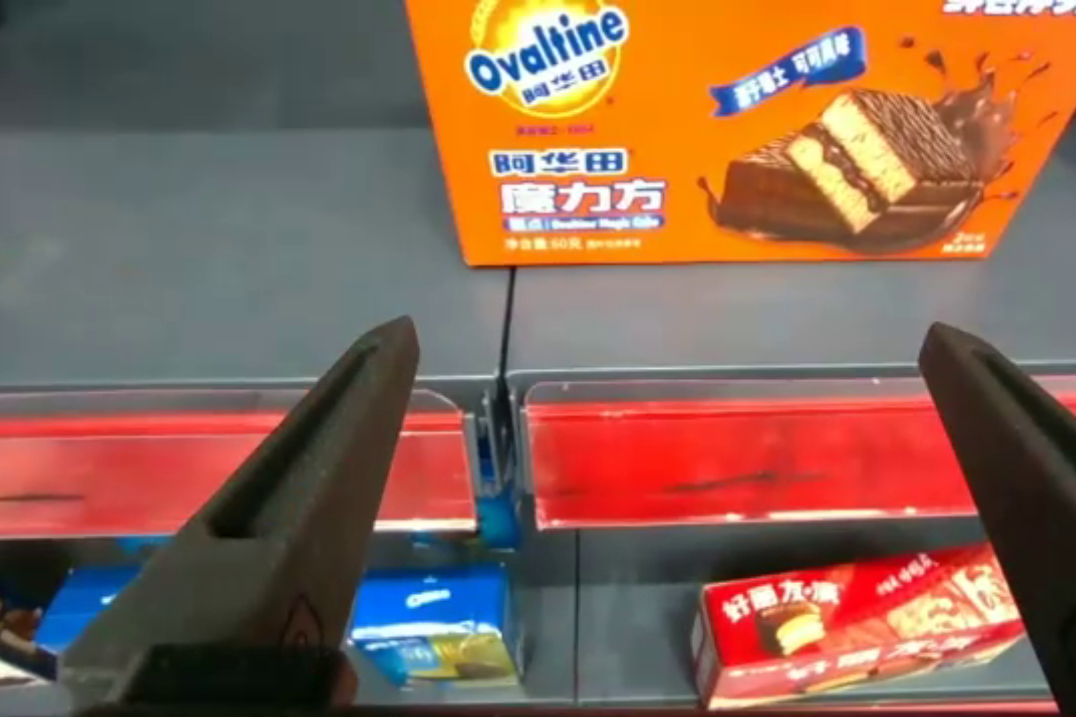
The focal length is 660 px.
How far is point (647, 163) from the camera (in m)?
0.187
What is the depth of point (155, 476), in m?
0.195
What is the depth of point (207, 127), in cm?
27.6
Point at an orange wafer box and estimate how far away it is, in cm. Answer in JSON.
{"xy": [761, 121], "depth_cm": 17.8}
